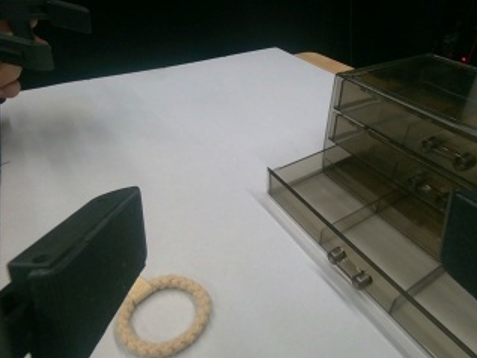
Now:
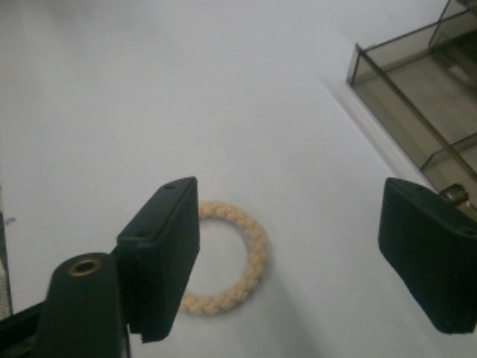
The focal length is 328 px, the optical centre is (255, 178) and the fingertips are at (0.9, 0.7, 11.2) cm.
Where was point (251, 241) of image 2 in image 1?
[197, 300]
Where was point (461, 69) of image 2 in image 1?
[343, 180]
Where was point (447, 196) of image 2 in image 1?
[332, 254]
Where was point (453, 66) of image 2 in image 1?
[339, 179]
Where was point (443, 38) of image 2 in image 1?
[328, 162]
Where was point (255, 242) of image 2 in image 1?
[200, 300]
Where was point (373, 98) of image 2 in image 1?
[288, 203]
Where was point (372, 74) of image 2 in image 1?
[282, 186]
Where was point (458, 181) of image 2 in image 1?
[338, 245]
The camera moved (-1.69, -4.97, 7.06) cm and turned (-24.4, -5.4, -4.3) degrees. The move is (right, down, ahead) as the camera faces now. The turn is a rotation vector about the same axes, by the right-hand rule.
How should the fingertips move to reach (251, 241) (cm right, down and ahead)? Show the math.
Match in image 1: (197, 300)
Lens distortion: small
Without the rotation = (197, 300) rotated by (24.4, 5.4, 4.3) degrees = (228, 151)
Shift in y = 151 - 241 = -90 px
Pixels from centre = 151 - 178 = -27 px
Depth = (focal length * move down - pixels from centre * move ahead) / shift = (328 * (-4.97) - (-27) * 7.06) / (-90) = (-1630.16 - (-190.62)) / (-90) = -1439.54 / (-90) = 16.0 cm
Right of the camera = (x - centre x) * depth / focal length = (251 - 255) * 16.0 / 328 = -0.2 cm
Down from the camera = (y - centre y) * depth / focal length = (241 - 178) * 16.0 / 328 = 3.1 cm
From the fingertips = (right, down, depth) - fingertips = (-0.2, 3.1, 16.0) - (0.9, 0.7, 11.2) = (-1.1, 2.4, 4.8) cm
If I closed now, would that point be between the fingertips? no
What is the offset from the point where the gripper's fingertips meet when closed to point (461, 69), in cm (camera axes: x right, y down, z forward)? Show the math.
Match in image 1: (343, 180)
Lens distortion: small
Without the rotation = (343, 180) rotated by (24.4, 5.4, 4.3) degrees = (393, 38)
Shift in x = 393 - 461 = -68 px
Pixels from centre = 393 - 255 = 138 px
Depth = (focal length * move right - pixels from centre * move ahead) / shift = (328 * (-1.69) - 138 * 7.06) / (-68) = (-554.32 - 974.28) / (-68) = -1528.6 / (-68) = 22.5 cm
Right of the camera ≈ 14.3 cm
Down from the camera ≈ -7.5 cm
From the fingertips = (right, down, depth) - fingertips = (14.3, -7.5, 22.5) - (0.9, 0.7, 11.2) = (13.4, -8.2, 11.3) cm
If I closed now, would that point be between the fingertips? no
